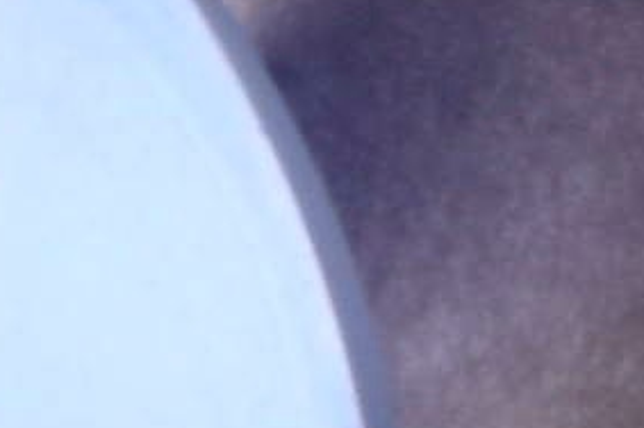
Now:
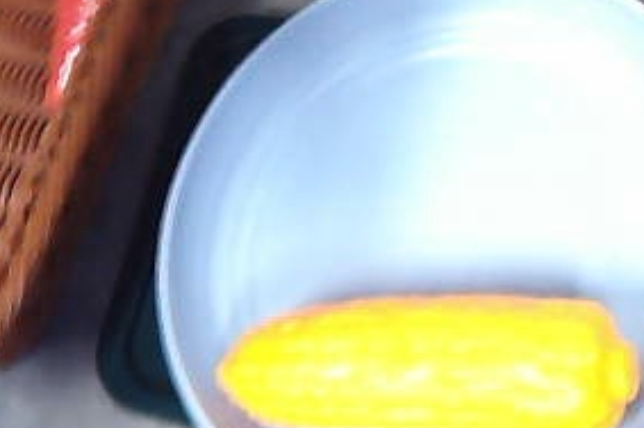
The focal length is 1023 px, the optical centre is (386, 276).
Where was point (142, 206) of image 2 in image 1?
out of view
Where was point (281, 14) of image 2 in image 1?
out of view
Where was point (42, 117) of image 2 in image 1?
out of view
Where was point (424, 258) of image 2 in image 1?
out of view
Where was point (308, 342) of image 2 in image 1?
out of view
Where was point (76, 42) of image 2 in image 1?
out of view
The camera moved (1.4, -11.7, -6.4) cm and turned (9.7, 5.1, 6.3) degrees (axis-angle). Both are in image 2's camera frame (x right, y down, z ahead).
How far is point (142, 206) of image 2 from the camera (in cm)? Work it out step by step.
Match in image 1: out of view, so can't triangulate
Depth ~ 40.4 cm
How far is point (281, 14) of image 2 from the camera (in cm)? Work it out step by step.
Match in image 1: out of view, so can't triangulate
Depth ~ 40.6 cm
